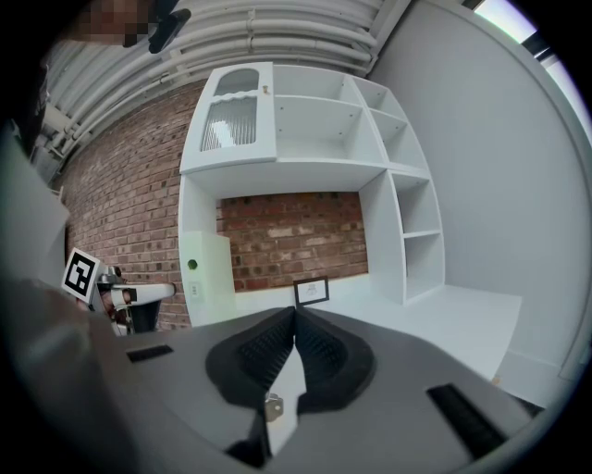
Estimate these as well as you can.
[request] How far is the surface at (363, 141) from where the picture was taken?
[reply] 0.520 metres
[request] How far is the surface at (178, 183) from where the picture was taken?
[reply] 0.610 metres
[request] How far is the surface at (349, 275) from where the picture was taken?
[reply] 0.716 metres
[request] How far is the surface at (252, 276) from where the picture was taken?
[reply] 0.643 metres
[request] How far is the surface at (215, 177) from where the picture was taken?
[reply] 0.398 metres
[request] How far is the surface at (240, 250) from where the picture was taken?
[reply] 0.643 metres
